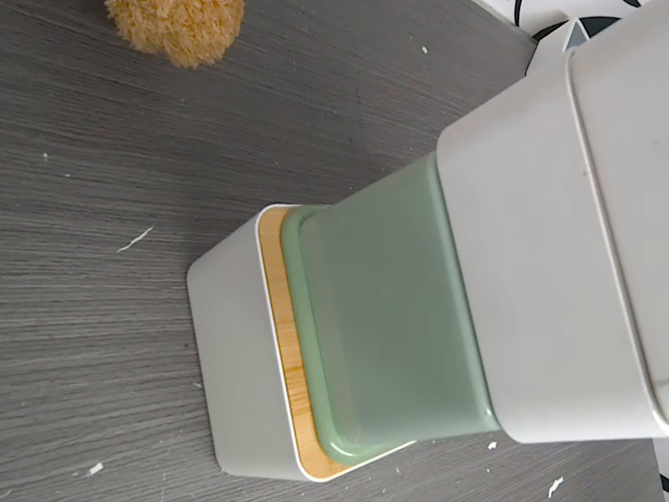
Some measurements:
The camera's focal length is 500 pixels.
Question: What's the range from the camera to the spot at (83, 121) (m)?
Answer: Estimated at 0.325m.

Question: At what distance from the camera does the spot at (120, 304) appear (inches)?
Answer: Estimated at 12.1in.

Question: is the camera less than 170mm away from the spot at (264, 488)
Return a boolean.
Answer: False

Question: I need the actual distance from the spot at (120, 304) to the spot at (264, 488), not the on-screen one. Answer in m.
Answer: It comes to 0.132m.

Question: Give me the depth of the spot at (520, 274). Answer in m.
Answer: 0.161m.

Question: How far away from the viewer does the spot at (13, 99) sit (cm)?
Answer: Roughly 30.9cm.

